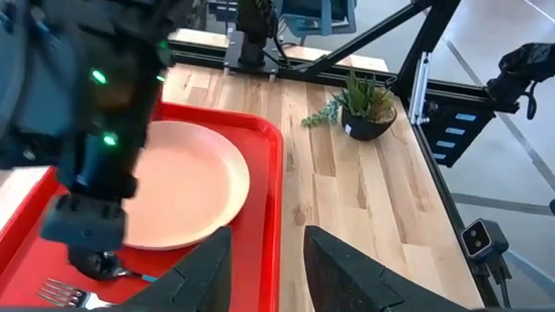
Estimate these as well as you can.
(1) From the wrist camera, does the tray at (23, 259) show up left or right of the gripper?
Solution: Left.
(2) How far away is the plate at (192, 172) from the hand's fingertips?
Solution: About 43.3 cm.
(3) Q: how far are the fingertips from the fork at (64, 295)?
Solution: About 36.7 cm.
(4) find the forward offset of the tray at (23, 259) from the fingertips along the approach axis
Solution: About 25.3 cm.
(5) Gripper frame: the tray at (23, 259)'s up/down offset from the tool axis?
Solution: Down by 17.1 cm.
